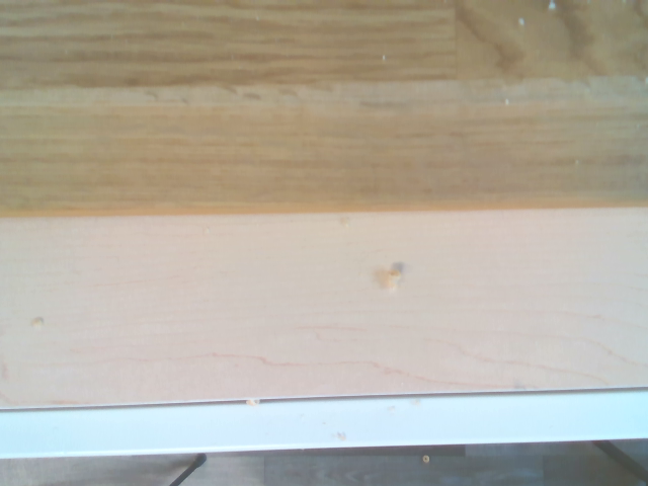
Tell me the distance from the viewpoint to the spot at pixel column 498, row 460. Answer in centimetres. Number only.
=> 59.0
